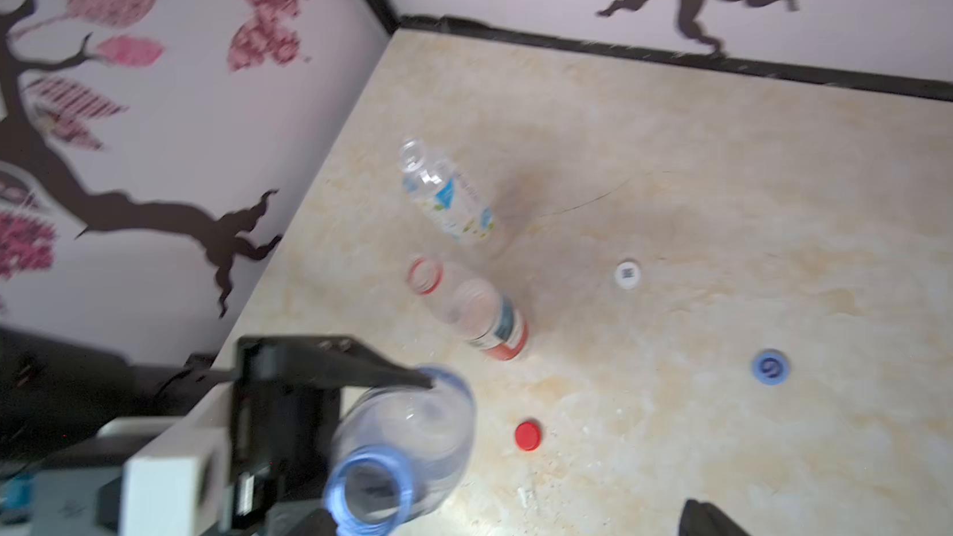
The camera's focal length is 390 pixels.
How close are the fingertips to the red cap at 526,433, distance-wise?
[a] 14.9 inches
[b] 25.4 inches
a
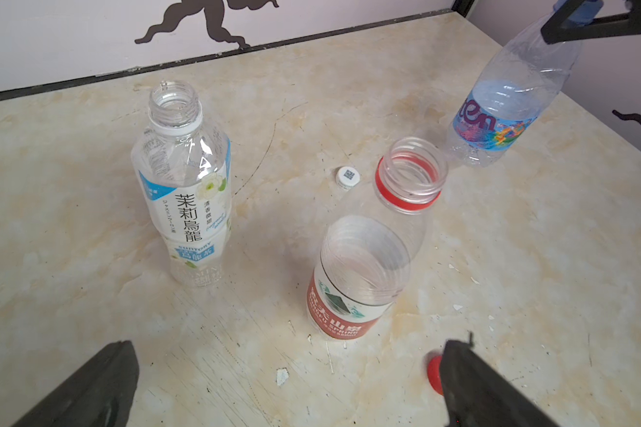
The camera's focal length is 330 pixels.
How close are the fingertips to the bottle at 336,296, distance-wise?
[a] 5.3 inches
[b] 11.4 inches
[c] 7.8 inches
a
